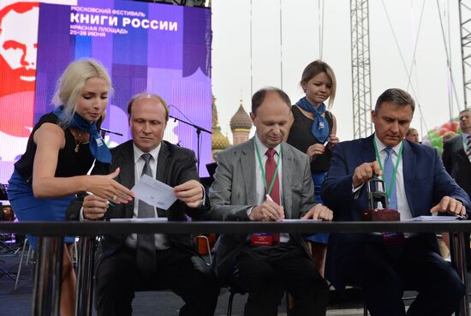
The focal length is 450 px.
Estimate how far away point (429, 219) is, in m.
1.570
